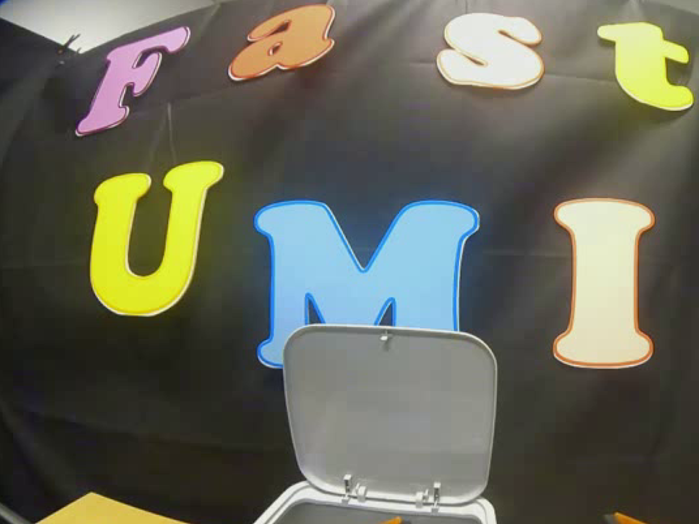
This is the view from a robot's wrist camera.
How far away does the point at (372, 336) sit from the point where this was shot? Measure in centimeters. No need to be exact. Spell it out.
Thirty-five centimetres.
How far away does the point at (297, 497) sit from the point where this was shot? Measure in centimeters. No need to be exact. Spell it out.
Thirty-three centimetres.
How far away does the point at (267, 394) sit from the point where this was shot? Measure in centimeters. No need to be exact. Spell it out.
Sixty-three centimetres.
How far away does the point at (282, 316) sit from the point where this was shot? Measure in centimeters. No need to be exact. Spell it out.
Sixty-four centimetres.
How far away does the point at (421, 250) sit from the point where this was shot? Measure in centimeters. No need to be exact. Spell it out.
Sixty-one centimetres.
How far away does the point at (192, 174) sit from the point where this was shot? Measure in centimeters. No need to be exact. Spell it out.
Seventy-one centimetres.
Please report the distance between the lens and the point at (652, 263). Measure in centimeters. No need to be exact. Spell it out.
Fifty-two centimetres.
